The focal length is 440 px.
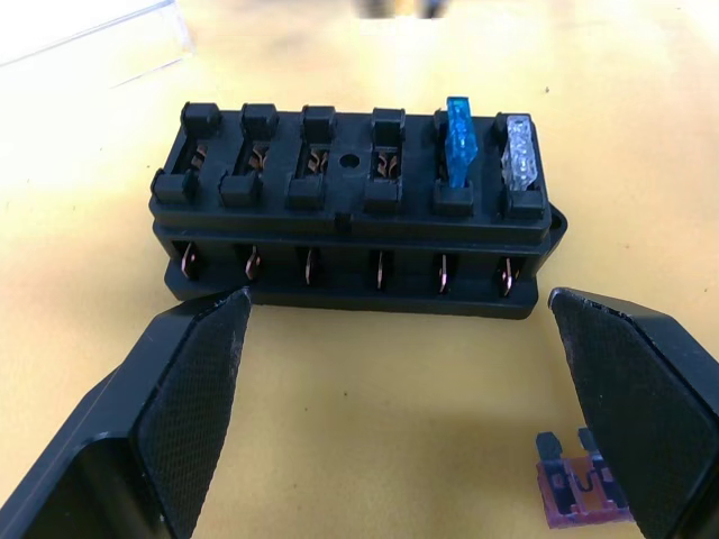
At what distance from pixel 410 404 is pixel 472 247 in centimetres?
3.8

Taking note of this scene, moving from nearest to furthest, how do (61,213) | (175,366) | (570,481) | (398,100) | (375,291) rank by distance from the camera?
(175,366) → (570,481) → (375,291) → (61,213) → (398,100)

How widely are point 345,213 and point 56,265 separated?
8.6cm

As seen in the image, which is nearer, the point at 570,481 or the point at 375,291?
the point at 570,481

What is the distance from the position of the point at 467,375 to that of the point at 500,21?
0.155 m

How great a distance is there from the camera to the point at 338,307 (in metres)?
0.111

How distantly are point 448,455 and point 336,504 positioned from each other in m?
0.025

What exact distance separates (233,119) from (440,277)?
65mm

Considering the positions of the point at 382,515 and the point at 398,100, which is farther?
the point at 398,100

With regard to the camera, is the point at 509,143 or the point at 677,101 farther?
the point at 677,101

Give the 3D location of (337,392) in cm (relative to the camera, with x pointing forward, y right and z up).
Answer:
(10.2, -0.5, -2.9)

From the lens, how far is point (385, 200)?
9.2 centimetres

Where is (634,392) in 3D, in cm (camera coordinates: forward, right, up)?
(7.1, 4.4, -2.0)

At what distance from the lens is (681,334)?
6.9cm

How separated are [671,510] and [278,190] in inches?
3.52

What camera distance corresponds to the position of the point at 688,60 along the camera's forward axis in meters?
0.165

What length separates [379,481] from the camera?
92mm

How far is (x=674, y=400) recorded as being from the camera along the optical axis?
0.202 feet

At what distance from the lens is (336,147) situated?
4.13 inches

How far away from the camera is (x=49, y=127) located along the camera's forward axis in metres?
0.154

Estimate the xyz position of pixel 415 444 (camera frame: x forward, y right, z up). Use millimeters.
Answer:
(95, 12, -38)

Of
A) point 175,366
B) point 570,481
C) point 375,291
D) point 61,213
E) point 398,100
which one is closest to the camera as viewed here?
point 175,366

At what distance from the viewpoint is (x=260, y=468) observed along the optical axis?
0.306 ft
